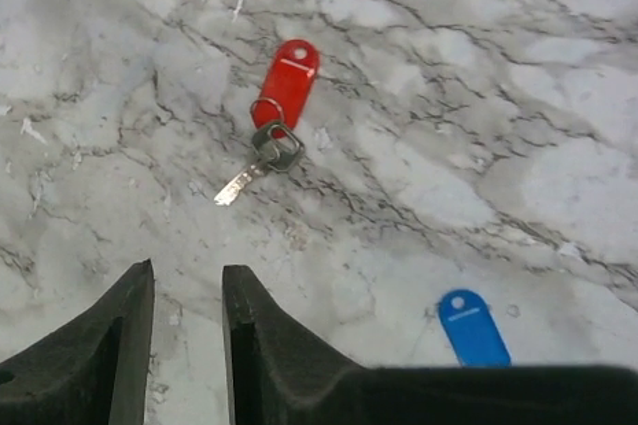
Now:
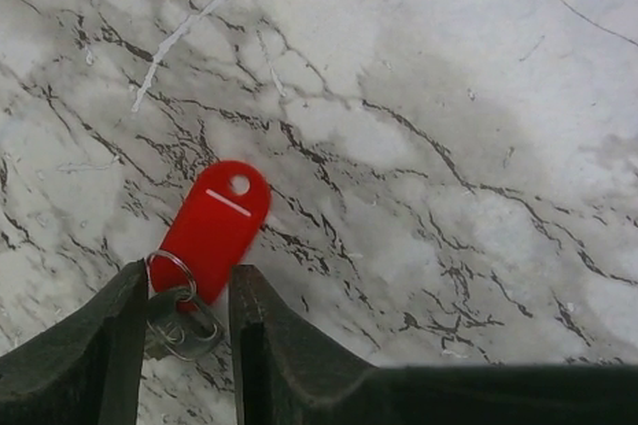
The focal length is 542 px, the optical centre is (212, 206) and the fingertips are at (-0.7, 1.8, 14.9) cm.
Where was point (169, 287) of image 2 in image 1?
[266, 121]
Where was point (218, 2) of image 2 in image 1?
out of view
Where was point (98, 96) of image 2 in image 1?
[210, 20]
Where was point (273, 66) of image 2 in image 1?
out of view
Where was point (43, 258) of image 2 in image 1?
[183, 127]
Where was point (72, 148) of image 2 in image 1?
[197, 53]
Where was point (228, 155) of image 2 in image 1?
[291, 37]
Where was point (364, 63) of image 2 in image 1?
out of view
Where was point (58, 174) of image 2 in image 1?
[190, 71]
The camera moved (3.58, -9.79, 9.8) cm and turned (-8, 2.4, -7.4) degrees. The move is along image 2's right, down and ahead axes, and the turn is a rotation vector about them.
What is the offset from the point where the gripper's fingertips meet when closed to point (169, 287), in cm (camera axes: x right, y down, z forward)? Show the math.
In image 1: (266, 121)
Lens distortion: small
Corrected for the turn = (266, 121) rotated by (8, -2.4, 7.4) degrees = (260, 48)
Parallax in y = 48 − 287 = -239 px
Pixels from centre = 48 − 206 = -158 px
Depth = (focal length × move down − pixels from centre × move ahead) ÷ parallax = (542 × (-9.79) − (-158) × 9.8) ÷ (-239) = (-5306.18 − (-1548.4)) ÷ (-239) = -3757.78 ÷ (-239) = 15.7 cm
Right of the camera = (x − centre x) × depth ÷ focal length = (169 − 212) × 15.7 ÷ 542 = -1.2 cm
Down from the camera = (y − centre y) × depth ÷ focal length = (287 − 206) × 15.7 ÷ 542 = 2.3 cm
Offset = (right, down, depth) − fingertips = (-1.2, 2.3, 15.7) − (-0.7, 1.8, 14.9) = (-0.5, 0.5, 0.8) cm
Between the fingers? yes
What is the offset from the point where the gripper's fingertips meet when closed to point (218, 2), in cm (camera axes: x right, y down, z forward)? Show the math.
In image 1: out of view, so can't triangulate
Depth ≈ 14.3 cm
Right of the camera = (x − centre x) × depth ÷ focal length = (218 − 212) × 14.3 ÷ 542 = 0.2 cm
Down from the camera = (y − centre y) × depth ÷ focal length = (2 − 206) × 14.3 ÷ 542 = -5.4 cm
Offset = (right, down, depth) − fingertips = (0.2, -5.4, 14.3) − (-0.7, 1.8, 14.9) = (0.9, -7.2, -0.6) cm
Between the fingers? no
